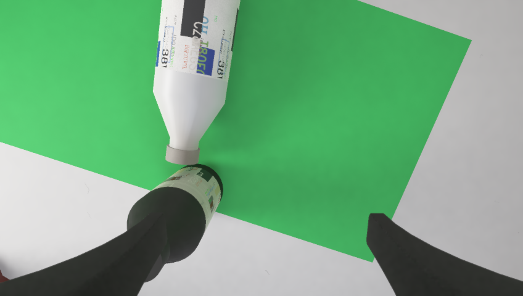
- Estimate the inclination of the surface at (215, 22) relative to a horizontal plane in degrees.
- 38°.
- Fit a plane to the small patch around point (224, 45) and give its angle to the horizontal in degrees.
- 60°.
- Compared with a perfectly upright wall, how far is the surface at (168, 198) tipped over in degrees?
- 30°.
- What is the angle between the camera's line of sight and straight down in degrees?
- 10°.
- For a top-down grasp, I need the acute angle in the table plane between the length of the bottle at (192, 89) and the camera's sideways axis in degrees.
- 80°.
